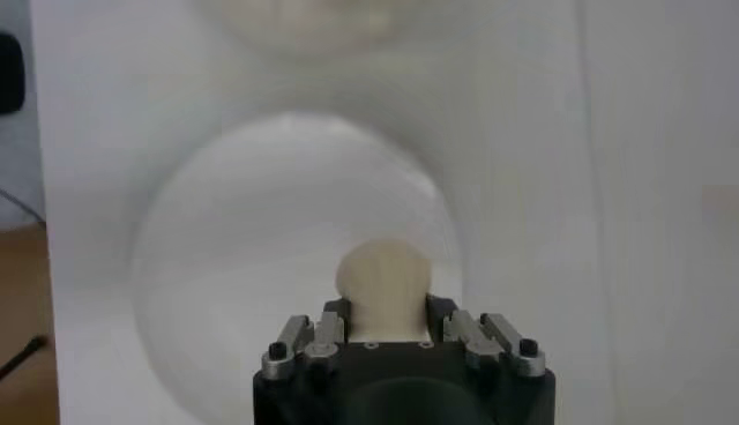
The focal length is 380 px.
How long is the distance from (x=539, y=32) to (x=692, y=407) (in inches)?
20.38

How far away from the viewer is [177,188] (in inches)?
13.46

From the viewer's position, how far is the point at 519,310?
445 mm

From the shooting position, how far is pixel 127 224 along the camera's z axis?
352 millimetres

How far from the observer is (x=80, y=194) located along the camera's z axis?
344 mm

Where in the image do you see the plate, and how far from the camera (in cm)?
(255, 243), 37.2 cm

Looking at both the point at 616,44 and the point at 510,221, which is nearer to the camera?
the point at 510,221

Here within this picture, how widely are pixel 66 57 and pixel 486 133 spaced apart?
428mm

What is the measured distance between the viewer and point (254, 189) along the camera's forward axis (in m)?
0.370

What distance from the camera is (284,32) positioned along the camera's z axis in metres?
0.390

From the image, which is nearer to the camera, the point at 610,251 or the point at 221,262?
the point at 221,262

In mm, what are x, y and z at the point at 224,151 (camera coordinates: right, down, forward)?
(-137, -63, 353)

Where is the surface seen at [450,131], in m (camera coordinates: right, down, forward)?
(0.089, -0.100, 0.431)

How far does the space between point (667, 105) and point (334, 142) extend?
454 millimetres

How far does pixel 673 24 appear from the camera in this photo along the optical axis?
19.97 inches

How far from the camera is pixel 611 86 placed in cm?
48.2

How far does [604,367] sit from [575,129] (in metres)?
0.298

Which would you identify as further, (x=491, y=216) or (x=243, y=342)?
(x=491, y=216)
